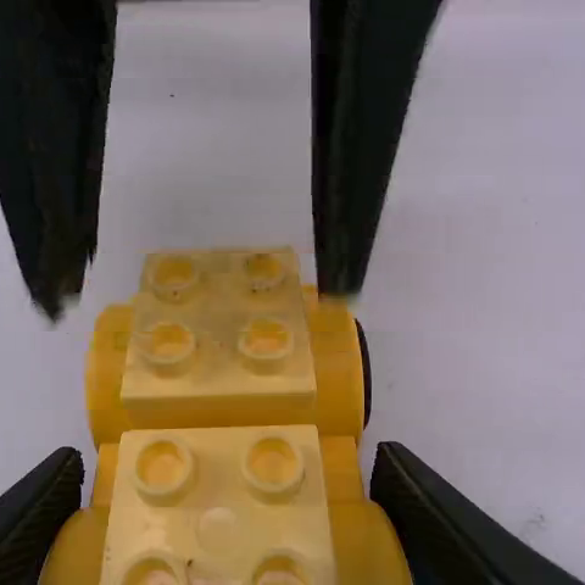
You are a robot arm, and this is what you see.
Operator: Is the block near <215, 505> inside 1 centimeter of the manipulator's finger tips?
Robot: No
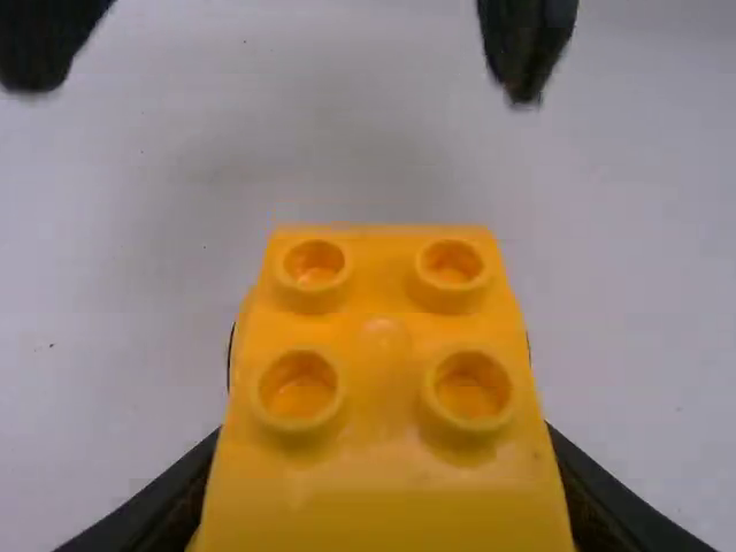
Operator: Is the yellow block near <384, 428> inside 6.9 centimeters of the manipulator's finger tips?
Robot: Yes
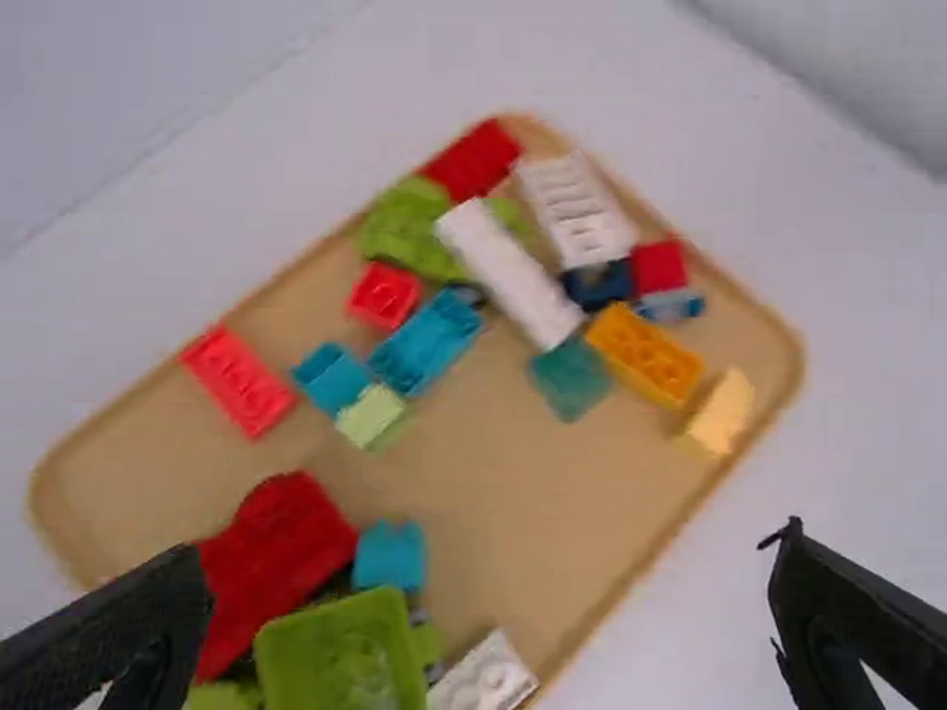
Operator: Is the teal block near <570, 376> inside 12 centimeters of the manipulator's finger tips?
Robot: No
